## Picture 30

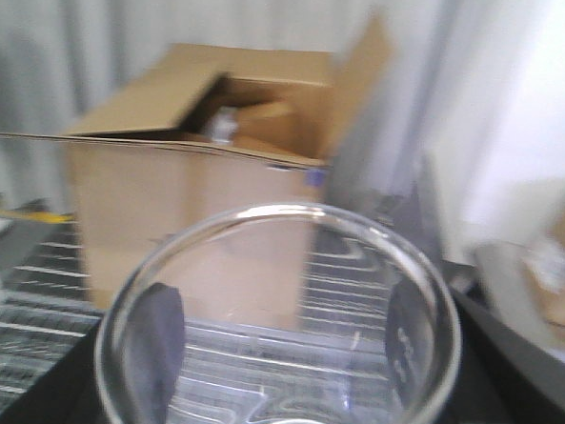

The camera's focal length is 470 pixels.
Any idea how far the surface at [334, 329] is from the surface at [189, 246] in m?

~0.04 m

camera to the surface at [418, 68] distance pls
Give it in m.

It's 1.28 m away.

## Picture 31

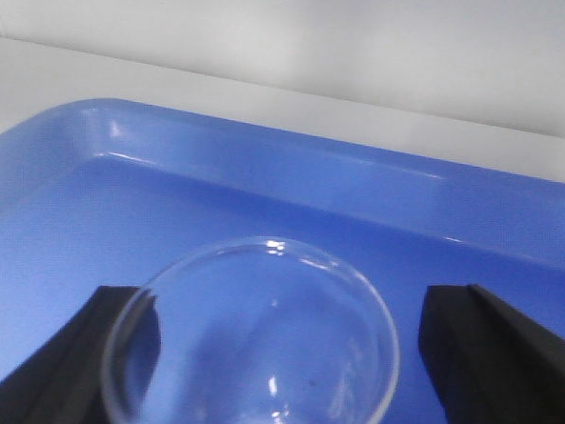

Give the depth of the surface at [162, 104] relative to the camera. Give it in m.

It's roughly 0.36 m from the lens.

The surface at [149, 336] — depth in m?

0.10 m from the camera.

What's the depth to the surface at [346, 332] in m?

It's about 0.19 m away.

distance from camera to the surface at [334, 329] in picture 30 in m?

About 0.12 m.

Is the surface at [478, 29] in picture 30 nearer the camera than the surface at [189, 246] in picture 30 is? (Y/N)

N

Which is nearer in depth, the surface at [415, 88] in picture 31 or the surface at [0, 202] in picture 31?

The surface at [0, 202] in picture 31 is in front.

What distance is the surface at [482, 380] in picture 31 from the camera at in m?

Looks like 0.08 m.

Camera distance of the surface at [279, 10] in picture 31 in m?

Roughly 0.35 m.

